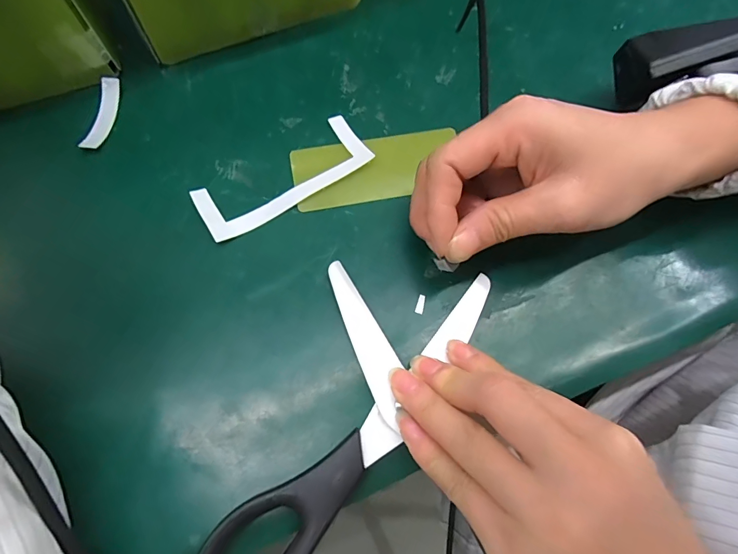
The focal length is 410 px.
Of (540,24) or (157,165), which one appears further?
(540,24)

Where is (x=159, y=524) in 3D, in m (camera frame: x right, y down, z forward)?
(-0.086, 0.101, 0.167)

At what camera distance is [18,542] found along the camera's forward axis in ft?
0.425

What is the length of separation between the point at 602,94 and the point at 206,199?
243mm

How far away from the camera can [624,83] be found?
230 millimetres

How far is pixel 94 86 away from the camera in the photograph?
0.243 meters

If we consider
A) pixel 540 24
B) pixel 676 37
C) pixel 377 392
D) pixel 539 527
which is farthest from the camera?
pixel 540 24

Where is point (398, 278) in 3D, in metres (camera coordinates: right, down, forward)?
(0.015, 0.001, 0.208)

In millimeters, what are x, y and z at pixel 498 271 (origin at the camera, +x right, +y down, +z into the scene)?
(67, -3, 210)

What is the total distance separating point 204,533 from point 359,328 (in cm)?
10.6

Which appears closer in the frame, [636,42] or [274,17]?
[636,42]

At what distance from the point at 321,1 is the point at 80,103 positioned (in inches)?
6.27

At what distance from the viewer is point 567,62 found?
261mm

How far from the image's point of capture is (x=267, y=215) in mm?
218

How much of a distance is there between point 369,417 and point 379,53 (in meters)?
0.221

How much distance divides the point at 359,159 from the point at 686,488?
0.209 metres

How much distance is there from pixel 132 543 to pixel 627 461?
0.602 feet

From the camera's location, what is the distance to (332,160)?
23.1 cm

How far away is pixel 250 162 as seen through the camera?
0.759ft

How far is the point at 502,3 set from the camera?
276 mm

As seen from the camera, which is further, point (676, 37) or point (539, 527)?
point (676, 37)

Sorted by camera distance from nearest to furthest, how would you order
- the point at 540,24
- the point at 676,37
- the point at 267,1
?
the point at 676,37
the point at 267,1
the point at 540,24

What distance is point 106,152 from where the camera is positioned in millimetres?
228
